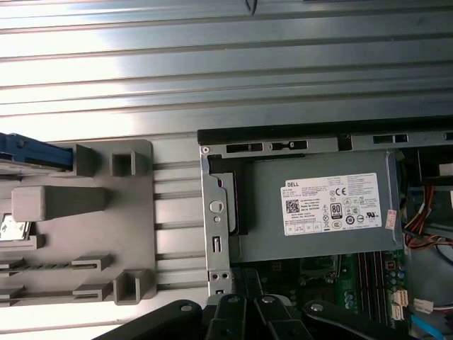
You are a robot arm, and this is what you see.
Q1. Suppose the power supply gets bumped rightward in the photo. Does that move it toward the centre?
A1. no

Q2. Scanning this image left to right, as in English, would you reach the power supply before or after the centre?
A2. after

